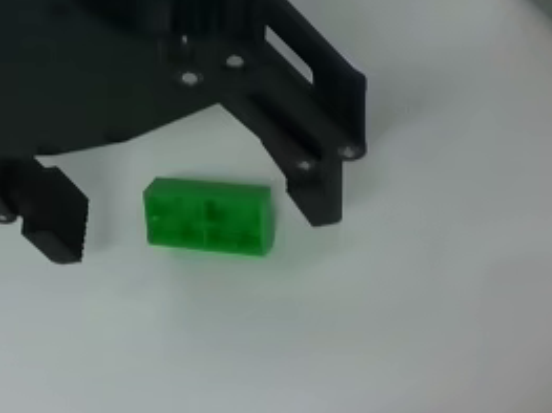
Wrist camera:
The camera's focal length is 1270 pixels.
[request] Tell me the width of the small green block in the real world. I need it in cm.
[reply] 2 centimetres
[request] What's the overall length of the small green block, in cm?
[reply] 3 centimetres
